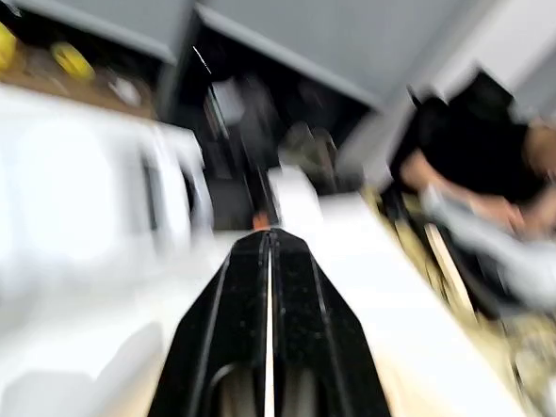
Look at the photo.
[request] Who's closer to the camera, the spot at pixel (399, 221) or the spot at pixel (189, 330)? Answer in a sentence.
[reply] I'd say the spot at pixel (189, 330).
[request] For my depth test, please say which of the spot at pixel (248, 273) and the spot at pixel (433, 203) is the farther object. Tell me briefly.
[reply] The spot at pixel (433, 203).
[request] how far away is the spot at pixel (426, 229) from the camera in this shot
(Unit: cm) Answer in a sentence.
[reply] It's 53 cm away.
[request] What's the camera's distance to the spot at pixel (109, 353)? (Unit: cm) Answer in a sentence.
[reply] It's about 18 cm away.
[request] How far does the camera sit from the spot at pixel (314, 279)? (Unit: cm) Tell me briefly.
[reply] Depth: 7 cm.
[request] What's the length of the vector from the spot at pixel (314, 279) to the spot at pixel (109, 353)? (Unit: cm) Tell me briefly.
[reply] roughly 18 cm
